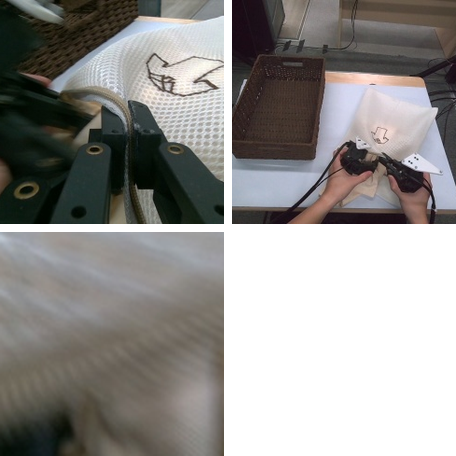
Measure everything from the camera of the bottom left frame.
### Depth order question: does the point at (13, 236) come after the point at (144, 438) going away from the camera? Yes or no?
yes

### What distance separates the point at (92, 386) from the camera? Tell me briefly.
The depth is 0.092 m.

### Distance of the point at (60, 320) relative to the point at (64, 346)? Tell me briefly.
Somewhere around 0.011 m.

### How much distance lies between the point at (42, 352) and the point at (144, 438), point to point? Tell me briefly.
0.032 m or so.

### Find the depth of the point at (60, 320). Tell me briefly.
It's about 0.107 m away.

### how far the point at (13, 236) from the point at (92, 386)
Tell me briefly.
Best guess: 0.067 m.

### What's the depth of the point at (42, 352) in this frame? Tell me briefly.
About 0.097 m from the camera.

